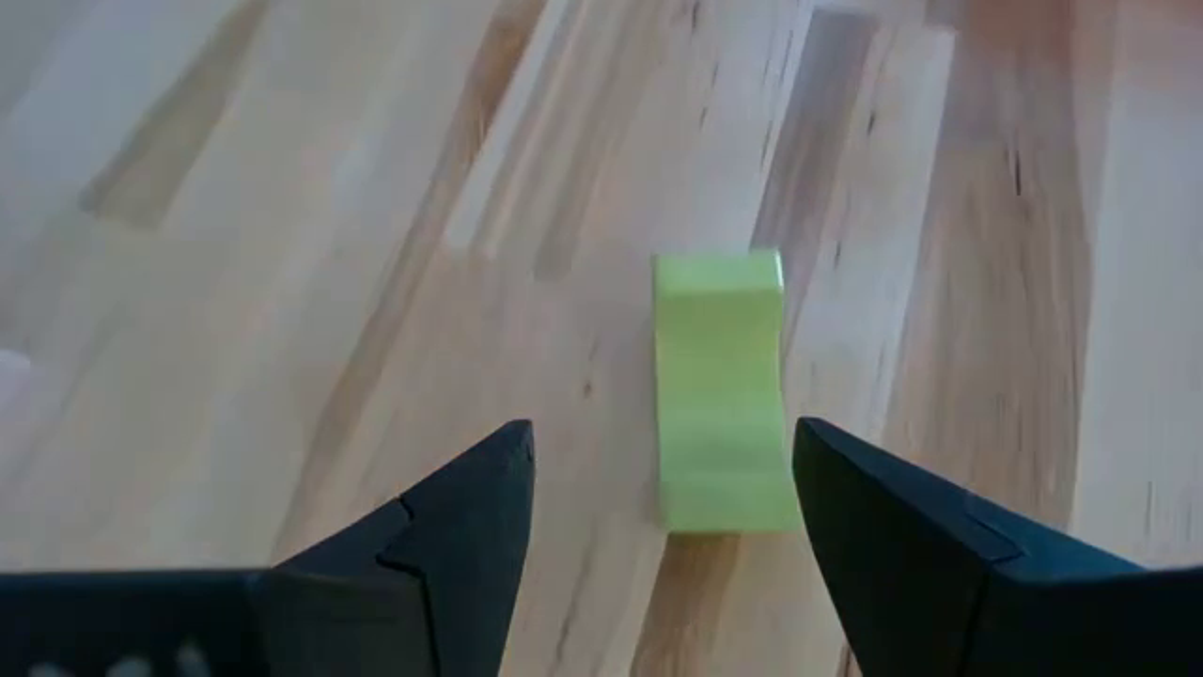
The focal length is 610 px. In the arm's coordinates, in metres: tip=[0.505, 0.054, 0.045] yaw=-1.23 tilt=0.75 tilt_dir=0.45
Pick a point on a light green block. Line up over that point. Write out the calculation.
Light green block: pixel (720, 384)
Going straight down, the gripper lands at: (672, 473)
Gap right in the image ≈ 0.011 m
Gap up in the image ≈ 0.020 m
Image right, in the arm's axes = (cos(yaw), sin(yaw)) = (cos(-1.23), sin(-1.23)) = (0.334, -0.942)
Image up, in the arm's axes = (-sin(yaw), cos(yaw)) = (0.942, 0.334)
Move = gap right · image right + gap up · image up = 0.011 · (0.334, -0.942) + 0.020 · (0.942, 0.334) = (0.023, -0.004) m
New position = tip + move = (0.505, 0.054) + (0.023, -0.004) = (0.528, 0.050) m
Distance to move = √(0.023² + (-0.004)²) = 0.023 m
Lined up to begin with (within 0.02 m)? 0.023 ≥ 0.02, so no
